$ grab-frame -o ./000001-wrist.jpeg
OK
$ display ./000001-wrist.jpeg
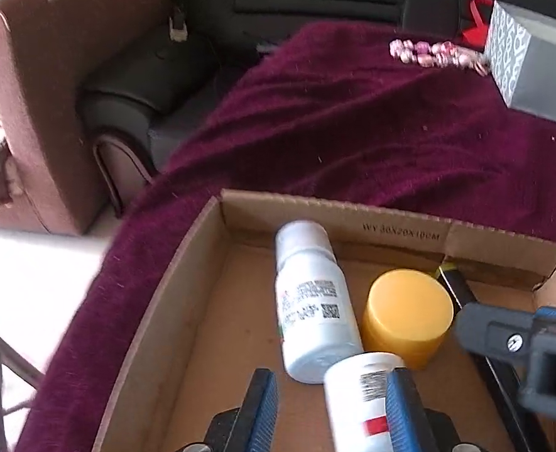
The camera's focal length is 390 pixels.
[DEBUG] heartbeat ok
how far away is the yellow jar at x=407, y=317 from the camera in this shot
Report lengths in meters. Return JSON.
{"estimate_m": 0.153}
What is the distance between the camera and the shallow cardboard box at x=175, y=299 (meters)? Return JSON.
{"estimate_m": 0.171}
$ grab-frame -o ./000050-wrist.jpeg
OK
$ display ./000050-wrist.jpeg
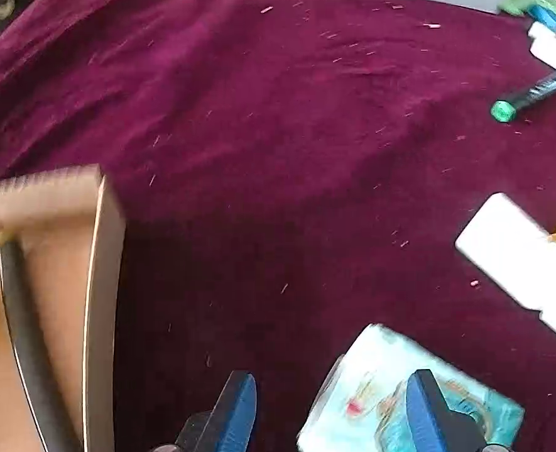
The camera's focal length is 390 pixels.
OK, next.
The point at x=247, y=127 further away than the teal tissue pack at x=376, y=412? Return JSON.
{"estimate": true}
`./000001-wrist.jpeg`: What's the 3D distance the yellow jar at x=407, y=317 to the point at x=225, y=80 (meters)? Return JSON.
{"estimate_m": 1.224}
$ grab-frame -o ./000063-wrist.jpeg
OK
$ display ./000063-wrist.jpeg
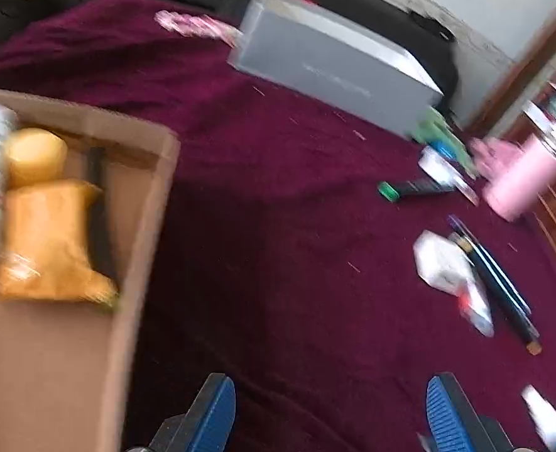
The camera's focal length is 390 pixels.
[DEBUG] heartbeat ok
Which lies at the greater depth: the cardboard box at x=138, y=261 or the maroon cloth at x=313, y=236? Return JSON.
{"estimate": "maroon cloth"}
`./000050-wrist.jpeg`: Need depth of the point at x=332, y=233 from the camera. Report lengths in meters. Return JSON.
{"estimate_m": 0.180}
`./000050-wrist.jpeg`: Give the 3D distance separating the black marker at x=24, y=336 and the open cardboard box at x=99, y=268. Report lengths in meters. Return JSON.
{"estimate_m": 0.053}
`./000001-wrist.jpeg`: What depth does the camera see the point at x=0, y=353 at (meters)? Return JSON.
{"estimate_m": 0.619}
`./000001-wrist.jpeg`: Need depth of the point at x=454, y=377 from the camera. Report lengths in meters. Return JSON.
{"estimate_m": 0.162}
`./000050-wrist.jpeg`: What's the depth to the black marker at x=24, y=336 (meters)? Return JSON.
{"estimate_m": 0.138}
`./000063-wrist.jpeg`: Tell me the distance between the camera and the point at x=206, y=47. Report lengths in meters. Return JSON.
{"estimate_m": 0.510}
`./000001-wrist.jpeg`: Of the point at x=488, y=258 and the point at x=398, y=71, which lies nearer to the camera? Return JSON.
{"estimate": "point at x=488, y=258"}
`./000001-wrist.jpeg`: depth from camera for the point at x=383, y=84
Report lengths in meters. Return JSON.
{"estimate_m": 0.381}
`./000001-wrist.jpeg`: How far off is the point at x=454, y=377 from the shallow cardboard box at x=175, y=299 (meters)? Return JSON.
{"estimate_m": 0.138}
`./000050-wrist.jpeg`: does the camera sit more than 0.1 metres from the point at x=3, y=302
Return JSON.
{"estimate": true}
